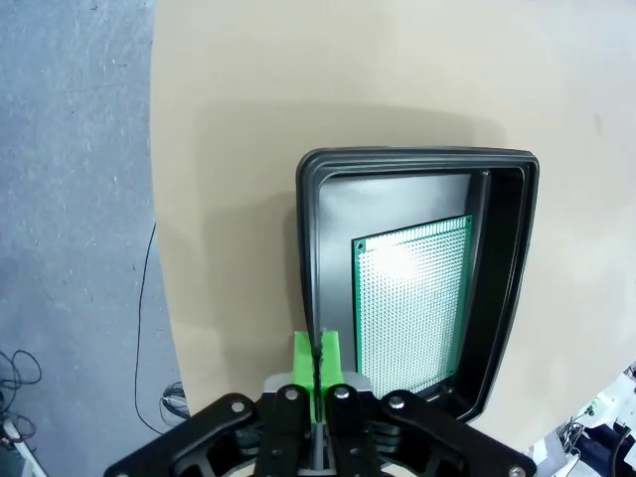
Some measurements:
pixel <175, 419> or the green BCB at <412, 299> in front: green BCB at <412, 299>
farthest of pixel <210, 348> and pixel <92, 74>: pixel <92, 74>
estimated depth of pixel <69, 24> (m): 0.680
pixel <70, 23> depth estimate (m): 0.680
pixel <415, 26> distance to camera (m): 0.155
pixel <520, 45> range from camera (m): 0.179
